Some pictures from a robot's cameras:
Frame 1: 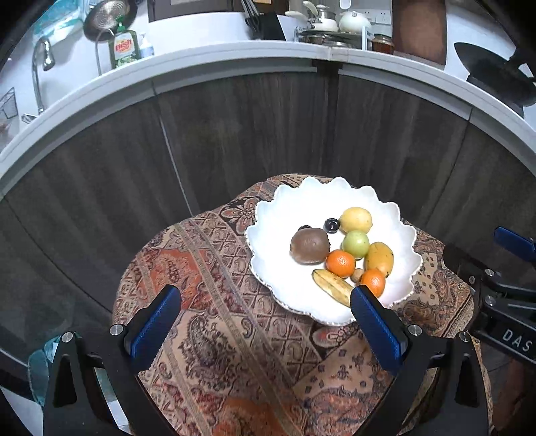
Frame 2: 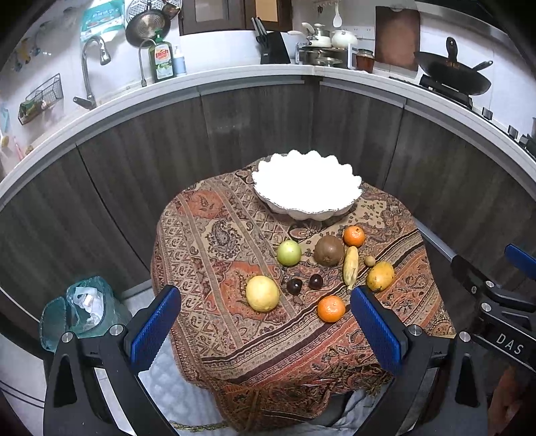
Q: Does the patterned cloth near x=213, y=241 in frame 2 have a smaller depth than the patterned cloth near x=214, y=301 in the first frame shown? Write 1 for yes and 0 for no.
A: 0
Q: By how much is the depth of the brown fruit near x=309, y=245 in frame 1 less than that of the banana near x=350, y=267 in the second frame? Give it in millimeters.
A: 53 mm
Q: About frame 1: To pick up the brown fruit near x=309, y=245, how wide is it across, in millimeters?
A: approx. 64 mm
